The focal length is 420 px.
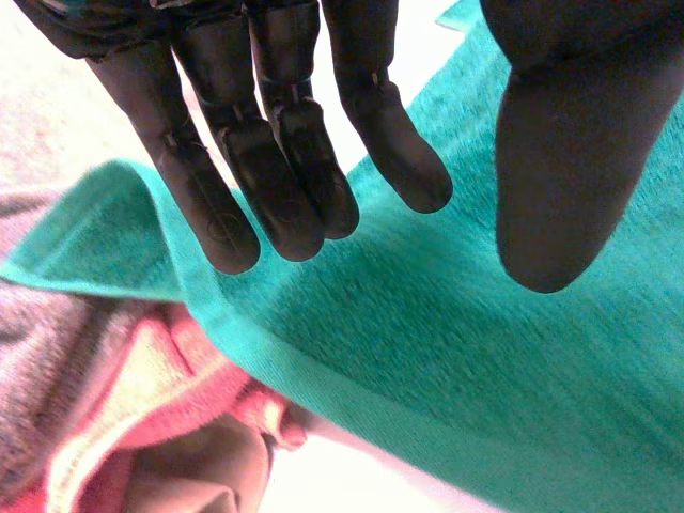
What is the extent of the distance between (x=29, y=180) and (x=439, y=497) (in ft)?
2.134

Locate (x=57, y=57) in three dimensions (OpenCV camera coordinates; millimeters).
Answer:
(-393, -279, 571)

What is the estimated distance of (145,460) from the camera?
0.216 meters

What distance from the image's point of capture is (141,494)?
18.7 centimetres

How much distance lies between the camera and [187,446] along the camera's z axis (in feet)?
0.768

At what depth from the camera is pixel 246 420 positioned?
0.182 metres

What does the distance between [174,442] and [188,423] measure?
8.2cm

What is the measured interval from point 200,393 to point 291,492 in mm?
60

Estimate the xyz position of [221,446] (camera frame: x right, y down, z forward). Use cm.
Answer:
(-6.4, 9.8, 22.0)

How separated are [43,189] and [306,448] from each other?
29.2cm

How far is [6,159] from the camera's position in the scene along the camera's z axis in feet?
1.809

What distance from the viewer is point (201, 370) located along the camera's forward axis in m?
0.197

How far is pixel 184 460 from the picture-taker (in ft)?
0.748

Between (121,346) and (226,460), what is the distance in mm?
78

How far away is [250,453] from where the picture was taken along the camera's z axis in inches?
7.93

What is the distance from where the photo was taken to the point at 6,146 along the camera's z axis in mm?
550

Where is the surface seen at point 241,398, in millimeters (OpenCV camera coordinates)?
(-45, 61, 184)
